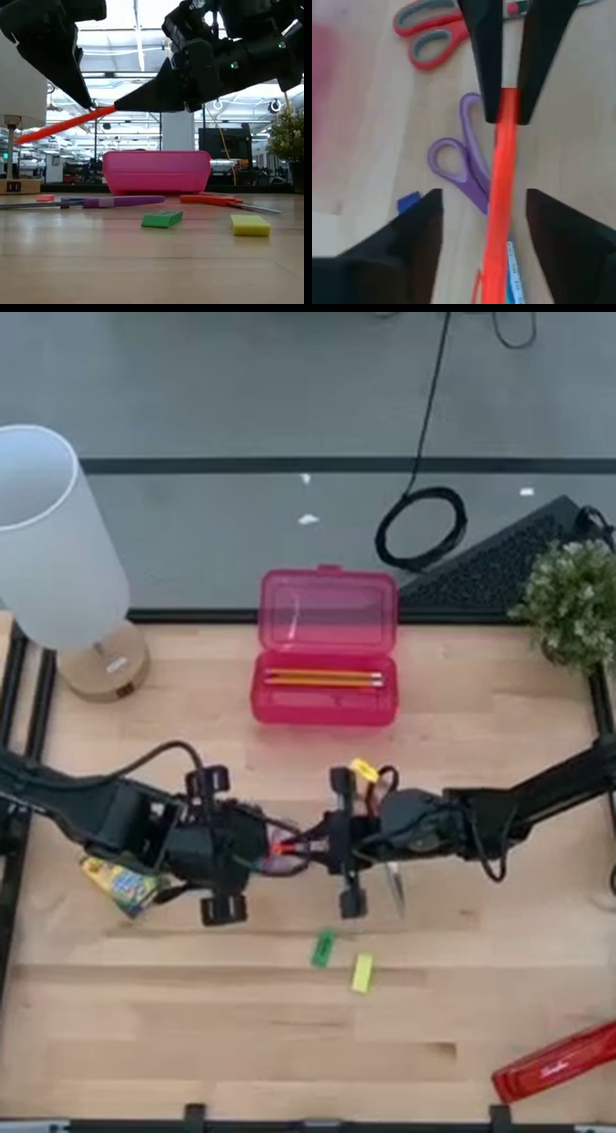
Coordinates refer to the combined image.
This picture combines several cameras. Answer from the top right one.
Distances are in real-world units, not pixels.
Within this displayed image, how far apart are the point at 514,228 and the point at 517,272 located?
0.106 ft

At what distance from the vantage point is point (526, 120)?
0.367 feet

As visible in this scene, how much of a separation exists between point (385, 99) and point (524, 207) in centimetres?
16.5

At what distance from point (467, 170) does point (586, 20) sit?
6.66 inches

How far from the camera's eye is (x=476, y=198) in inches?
8.67

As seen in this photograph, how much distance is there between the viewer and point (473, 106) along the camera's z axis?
0.247 meters

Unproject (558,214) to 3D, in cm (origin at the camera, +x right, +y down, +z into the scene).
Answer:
(2.9, 1.9, 8.2)

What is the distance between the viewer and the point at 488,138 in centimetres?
23.8

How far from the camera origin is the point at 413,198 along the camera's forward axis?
23.6 cm

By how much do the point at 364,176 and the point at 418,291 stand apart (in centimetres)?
20.1

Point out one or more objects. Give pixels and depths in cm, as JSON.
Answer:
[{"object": "scissors", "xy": [459, 164], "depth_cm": 23.7}]

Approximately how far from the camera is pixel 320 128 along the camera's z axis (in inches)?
10.84

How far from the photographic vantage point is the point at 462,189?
8.83 inches

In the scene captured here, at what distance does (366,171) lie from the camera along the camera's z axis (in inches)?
10.02

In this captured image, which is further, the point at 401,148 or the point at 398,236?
the point at 401,148

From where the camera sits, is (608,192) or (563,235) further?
(608,192)

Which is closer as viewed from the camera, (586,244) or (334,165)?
(586,244)

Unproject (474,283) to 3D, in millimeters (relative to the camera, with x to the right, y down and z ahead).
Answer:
(8, 104, 214)
